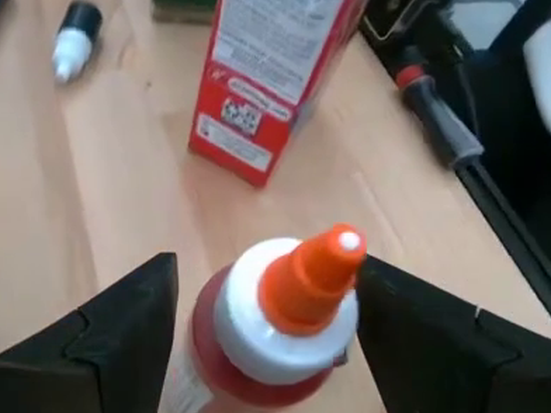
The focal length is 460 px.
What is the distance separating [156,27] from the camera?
257mm

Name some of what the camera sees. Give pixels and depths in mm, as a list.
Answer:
- red box (284, 44): 150 mm
- upright red bottle (260, 320): 88 mm

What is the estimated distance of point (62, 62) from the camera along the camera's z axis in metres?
0.208

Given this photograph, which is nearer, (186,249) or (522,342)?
(522,342)

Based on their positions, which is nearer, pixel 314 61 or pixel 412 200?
pixel 314 61

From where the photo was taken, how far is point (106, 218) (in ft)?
0.616

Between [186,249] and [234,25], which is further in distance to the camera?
[186,249]

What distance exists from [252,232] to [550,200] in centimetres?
52.1

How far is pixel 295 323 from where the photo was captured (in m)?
0.087

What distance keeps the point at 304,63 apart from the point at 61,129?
0.122m

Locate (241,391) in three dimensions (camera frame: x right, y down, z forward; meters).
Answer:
(-0.008, 0.039, 0.097)

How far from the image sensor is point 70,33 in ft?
0.700

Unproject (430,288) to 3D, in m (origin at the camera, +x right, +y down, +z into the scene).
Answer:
(0.028, 0.015, 0.087)

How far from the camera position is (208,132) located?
0.203 meters

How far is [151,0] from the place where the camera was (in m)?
0.268

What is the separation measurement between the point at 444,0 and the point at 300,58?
0.525ft

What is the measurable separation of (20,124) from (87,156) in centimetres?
3.6

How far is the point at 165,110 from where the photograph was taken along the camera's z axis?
22.7 centimetres
